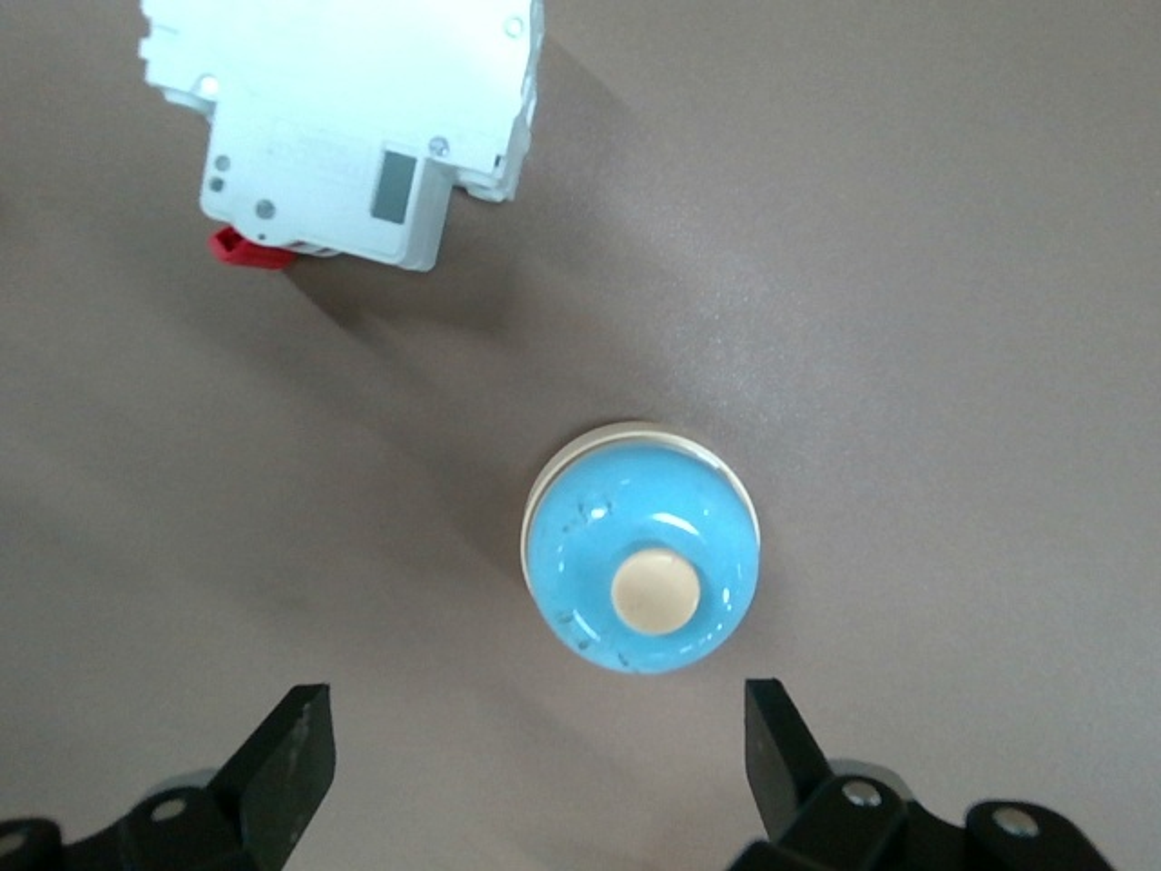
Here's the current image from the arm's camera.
What's the bell's width? -> about 0.06 meters
